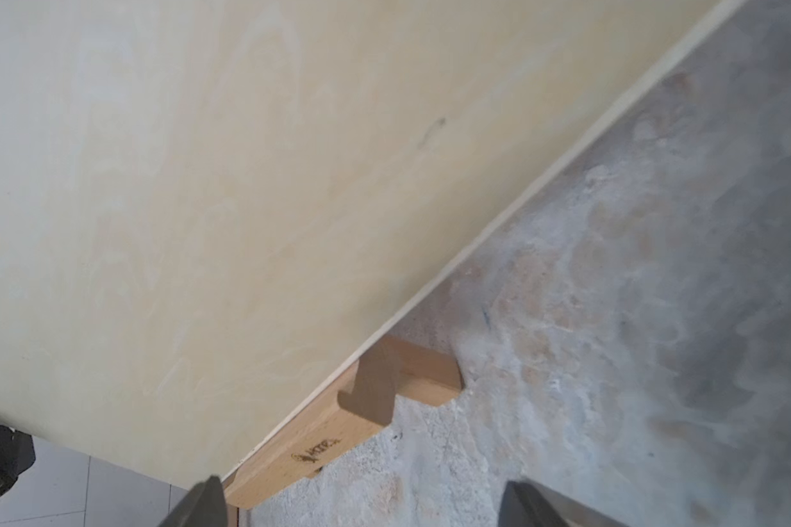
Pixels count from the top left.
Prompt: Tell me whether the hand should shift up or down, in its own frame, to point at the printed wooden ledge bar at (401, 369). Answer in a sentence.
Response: Move down.

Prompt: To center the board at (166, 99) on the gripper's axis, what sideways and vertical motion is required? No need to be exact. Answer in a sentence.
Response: Go 40 mm left and 75 mm up.

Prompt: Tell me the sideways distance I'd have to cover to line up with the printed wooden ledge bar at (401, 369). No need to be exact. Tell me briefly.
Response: About 15 mm right.

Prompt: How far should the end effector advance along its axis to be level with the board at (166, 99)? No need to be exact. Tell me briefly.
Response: 27 mm in the pointing direction.

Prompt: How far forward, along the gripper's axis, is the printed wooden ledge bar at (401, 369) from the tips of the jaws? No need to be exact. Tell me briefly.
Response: 72 mm forward.

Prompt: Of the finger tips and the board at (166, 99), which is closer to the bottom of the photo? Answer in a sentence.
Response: The finger tips are nearer the bottom of the photo than the board at (166, 99).

